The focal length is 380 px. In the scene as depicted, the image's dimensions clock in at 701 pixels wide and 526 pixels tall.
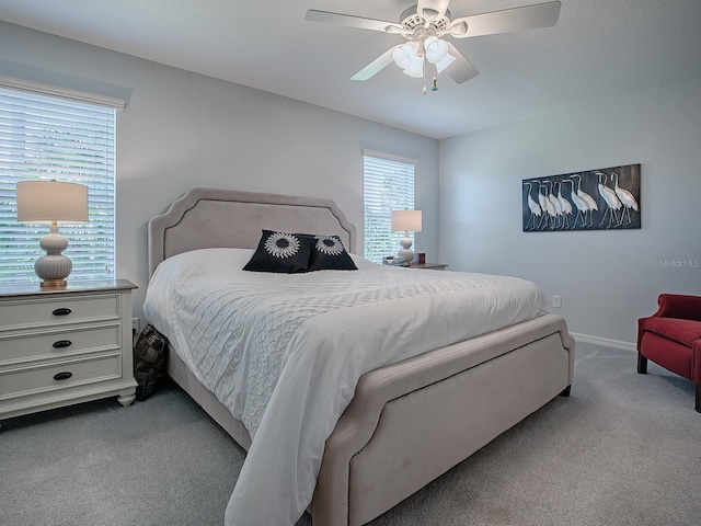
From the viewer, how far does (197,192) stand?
10.1 ft

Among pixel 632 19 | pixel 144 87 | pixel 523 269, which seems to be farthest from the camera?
pixel 523 269

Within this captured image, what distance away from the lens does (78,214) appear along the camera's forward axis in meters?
2.27

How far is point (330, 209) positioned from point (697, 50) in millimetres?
3087

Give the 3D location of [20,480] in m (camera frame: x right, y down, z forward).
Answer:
(-1.39, 0.92, 1.61)

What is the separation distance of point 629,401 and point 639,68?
2.52 m

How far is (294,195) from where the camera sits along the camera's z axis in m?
3.72

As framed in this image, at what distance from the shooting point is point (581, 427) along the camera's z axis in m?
2.07

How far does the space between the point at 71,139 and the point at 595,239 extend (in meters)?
4.54

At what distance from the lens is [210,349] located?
1.79 meters

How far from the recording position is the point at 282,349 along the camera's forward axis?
1313 mm

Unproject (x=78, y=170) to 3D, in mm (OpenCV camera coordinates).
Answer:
(-1908, -649, 2682)

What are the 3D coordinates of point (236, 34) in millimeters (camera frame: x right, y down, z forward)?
(-764, -1525, 2555)

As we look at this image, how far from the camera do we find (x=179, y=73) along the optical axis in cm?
307

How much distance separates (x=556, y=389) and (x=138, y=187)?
3205mm

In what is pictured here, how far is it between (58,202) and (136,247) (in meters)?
0.76

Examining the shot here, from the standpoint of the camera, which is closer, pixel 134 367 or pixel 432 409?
pixel 432 409

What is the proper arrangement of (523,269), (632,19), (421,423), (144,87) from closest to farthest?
(421,423) → (632,19) → (144,87) → (523,269)

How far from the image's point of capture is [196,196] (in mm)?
3084

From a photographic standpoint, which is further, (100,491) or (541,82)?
(541,82)

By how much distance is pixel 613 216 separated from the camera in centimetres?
362

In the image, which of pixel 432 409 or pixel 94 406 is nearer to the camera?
pixel 432 409

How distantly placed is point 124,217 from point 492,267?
3887 millimetres
